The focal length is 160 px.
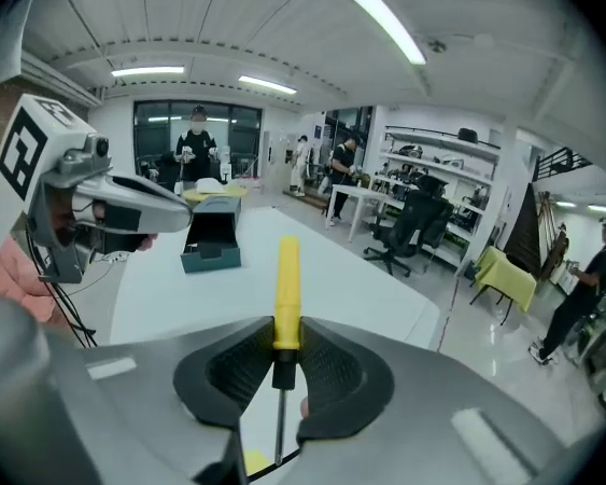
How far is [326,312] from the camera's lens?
0.296m

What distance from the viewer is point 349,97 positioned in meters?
3.117

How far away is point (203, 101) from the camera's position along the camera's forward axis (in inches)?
123.14

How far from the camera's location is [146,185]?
122 millimetres

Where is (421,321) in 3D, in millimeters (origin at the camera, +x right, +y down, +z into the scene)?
(256, 168, 292)

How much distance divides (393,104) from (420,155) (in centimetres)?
151.0

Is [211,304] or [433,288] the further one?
[433,288]

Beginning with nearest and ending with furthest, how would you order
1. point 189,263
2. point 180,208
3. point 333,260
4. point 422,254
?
1. point 180,208
2. point 189,263
3. point 333,260
4. point 422,254

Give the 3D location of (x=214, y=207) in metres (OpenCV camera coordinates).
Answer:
(-0.309, -0.124, 0.516)

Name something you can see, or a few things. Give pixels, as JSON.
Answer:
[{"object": "drawer", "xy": [212, 239]}]

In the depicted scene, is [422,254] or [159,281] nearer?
[159,281]

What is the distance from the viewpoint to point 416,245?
60.65 inches

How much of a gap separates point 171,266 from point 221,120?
529.6 centimetres

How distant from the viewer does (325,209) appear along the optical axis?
384.4cm

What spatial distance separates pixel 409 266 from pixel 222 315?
97.49 inches

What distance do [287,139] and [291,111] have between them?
1.096 metres

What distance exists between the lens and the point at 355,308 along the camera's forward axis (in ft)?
1.022

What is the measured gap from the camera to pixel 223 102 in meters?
3.444
